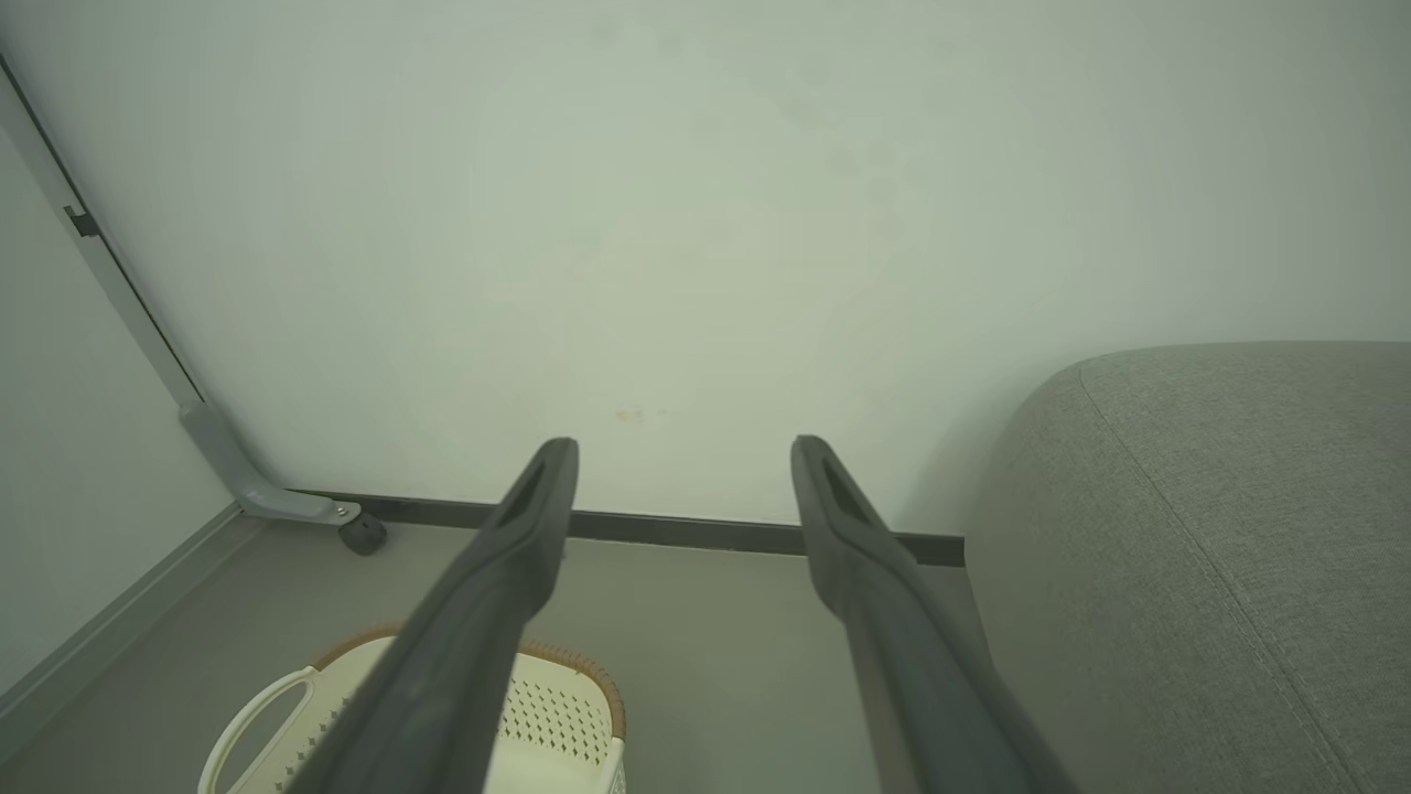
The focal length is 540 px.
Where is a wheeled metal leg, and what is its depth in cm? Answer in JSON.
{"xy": [271, 503], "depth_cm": 74.4}
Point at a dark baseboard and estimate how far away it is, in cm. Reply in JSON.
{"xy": [698, 533], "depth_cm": 69.4}
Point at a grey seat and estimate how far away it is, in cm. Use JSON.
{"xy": [1187, 544], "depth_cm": 25.9}
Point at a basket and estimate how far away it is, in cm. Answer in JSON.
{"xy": [556, 757], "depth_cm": 50.1}
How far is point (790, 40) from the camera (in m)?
0.385
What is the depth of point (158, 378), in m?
0.662
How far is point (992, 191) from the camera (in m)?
0.414
